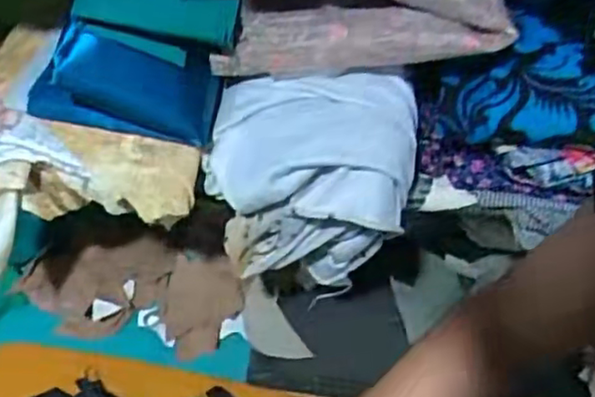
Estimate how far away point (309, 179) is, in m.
0.547
